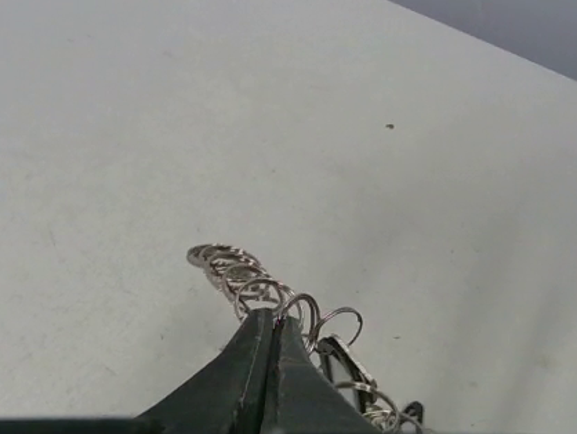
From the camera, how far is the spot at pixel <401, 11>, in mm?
604 millimeters

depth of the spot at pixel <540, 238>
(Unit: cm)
41.2 centimeters

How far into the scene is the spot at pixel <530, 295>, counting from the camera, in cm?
37.6 centimeters

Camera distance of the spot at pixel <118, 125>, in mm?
444 millimeters

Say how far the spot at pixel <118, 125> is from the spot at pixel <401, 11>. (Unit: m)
0.338 meters

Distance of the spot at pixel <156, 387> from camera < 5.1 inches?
Nope

